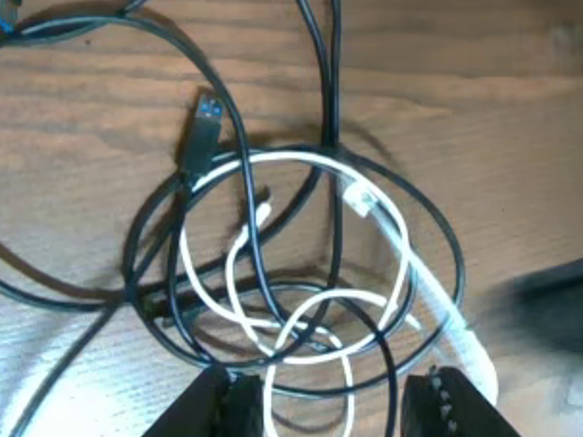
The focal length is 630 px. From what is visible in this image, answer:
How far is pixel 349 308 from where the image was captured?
356 millimetres

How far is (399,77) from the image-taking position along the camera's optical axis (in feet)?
1.196

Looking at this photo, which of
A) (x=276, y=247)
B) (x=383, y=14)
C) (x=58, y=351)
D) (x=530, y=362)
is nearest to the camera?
(x=58, y=351)

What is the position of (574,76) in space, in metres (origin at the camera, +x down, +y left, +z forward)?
(-0.102, -0.204, 0.431)

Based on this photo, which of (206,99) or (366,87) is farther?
(366,87)

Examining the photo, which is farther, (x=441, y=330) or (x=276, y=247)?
(x=441, y=330)

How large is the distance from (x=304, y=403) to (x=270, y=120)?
0.155 meters

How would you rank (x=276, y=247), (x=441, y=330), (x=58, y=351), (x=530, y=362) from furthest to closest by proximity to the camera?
(x=530, y=362), (x=441, y=330), (x=276, y=247), (x=58, y=351)

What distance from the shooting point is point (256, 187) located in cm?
32.9

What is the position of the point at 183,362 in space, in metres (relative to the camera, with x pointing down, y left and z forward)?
(0.071, 0.052, 0.317)

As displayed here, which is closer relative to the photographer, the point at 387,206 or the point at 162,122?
the point at 162,122

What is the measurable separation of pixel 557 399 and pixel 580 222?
0.127m

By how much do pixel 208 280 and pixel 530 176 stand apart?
0.233m

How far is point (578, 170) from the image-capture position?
436 millimetres

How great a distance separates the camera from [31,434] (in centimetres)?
28.9

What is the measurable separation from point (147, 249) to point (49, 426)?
0.089m

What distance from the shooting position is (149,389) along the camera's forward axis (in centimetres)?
31.1

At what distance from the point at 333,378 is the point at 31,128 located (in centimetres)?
20.4

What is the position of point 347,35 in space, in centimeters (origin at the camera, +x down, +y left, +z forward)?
(-10.4, -3.2, 34.8)

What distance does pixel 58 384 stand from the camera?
293 millimetres

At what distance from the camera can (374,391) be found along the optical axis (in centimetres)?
36.8

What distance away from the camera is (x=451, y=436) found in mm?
78

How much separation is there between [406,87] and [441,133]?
1.48 inches
